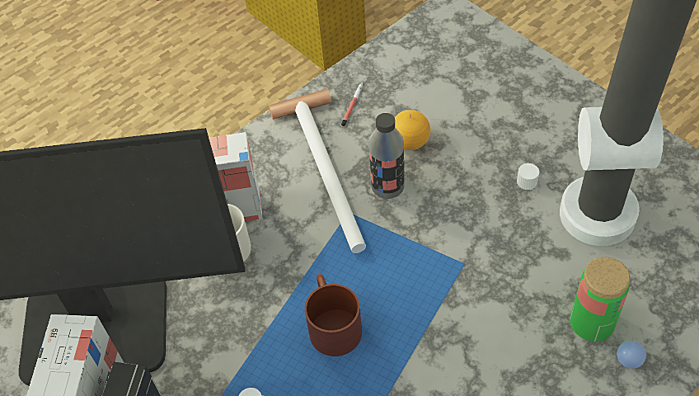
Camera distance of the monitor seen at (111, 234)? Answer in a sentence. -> The camera is 1.21m from the monitor seen at (111, 234).
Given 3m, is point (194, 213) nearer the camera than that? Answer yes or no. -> yes
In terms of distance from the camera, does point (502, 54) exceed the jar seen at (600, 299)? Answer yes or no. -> yes
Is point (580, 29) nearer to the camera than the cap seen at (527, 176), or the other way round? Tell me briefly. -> the cap seen at (527, 176)
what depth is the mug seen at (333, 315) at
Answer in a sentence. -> The mug seen at (333, 315) sits about 1.40m away.
